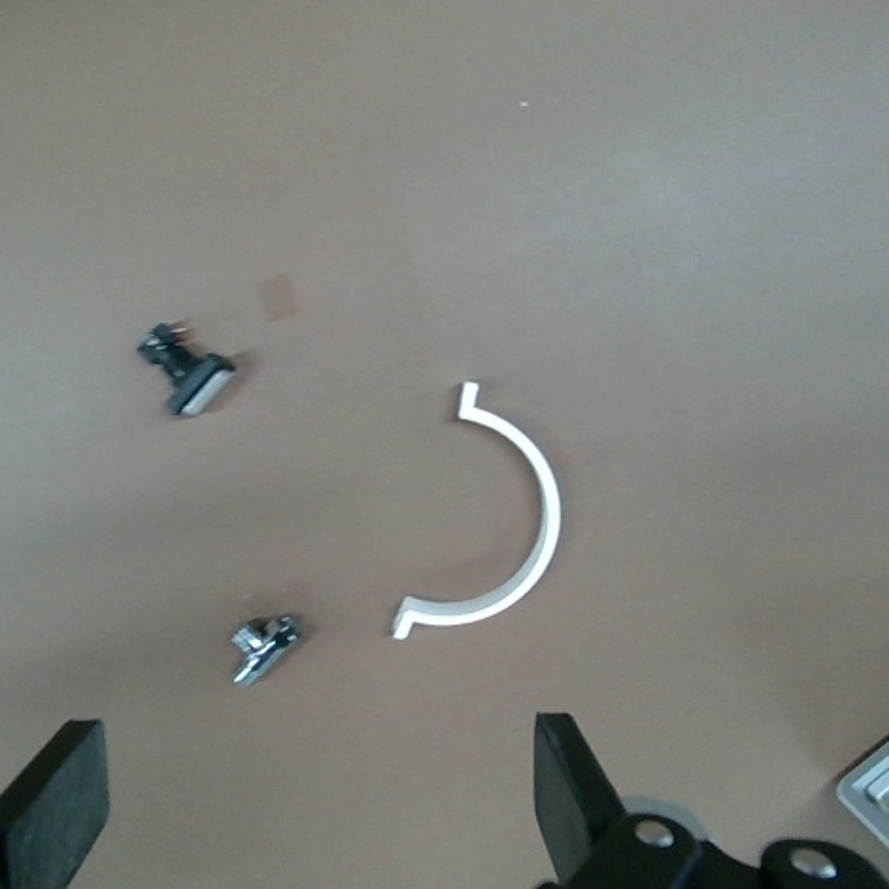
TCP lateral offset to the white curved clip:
0.043 m right
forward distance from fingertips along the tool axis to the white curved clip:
0.370 m
